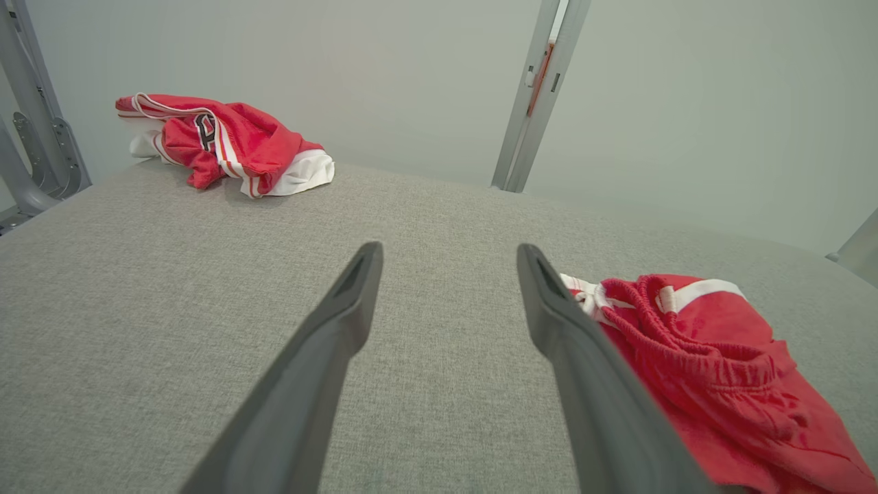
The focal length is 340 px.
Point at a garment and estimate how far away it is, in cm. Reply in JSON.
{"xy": [223, 139], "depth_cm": 32.0}
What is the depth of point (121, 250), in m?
0.247
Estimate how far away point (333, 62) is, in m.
0.645
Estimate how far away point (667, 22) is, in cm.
59.3
